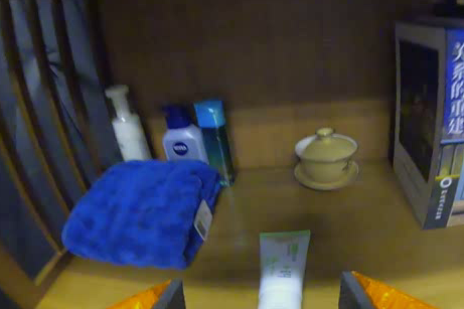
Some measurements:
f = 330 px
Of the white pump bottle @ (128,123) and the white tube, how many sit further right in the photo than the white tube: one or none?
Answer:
None.
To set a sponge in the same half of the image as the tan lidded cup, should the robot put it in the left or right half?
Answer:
Right.
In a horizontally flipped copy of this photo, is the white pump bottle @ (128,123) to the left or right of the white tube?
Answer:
Right.
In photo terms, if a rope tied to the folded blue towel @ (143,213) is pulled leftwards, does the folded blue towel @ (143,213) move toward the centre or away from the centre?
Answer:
Away from the centre.
